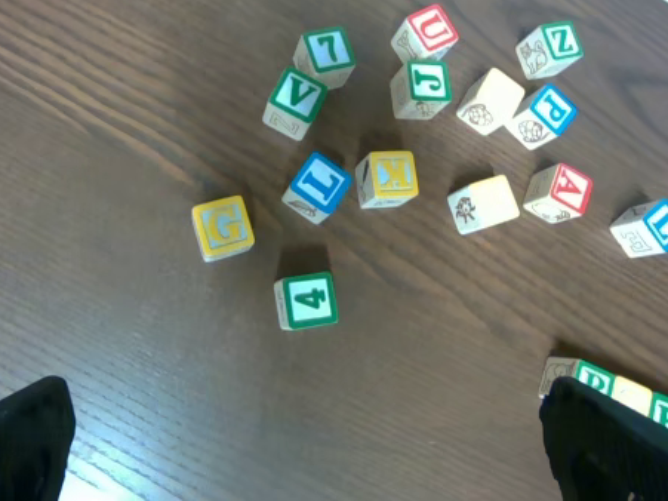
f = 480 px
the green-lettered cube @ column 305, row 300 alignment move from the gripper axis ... 1 millimeter to the right, then 85 millimeters down.
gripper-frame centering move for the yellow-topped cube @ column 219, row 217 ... It's 49 millimeters left and 41 millimeters down in the gripper's frame.
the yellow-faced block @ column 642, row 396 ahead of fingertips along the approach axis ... 166 millimeters.
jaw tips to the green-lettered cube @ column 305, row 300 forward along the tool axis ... 164 millimeters.
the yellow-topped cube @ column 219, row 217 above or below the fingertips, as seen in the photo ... Above.
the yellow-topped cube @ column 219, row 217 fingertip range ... 194 millimeters.
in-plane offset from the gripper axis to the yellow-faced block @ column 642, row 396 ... The sideways and vertical offset from the gripper's axis to the yellow-faced block @ column 642, row 396 is 223 millimeters right and 163 millimeters down.
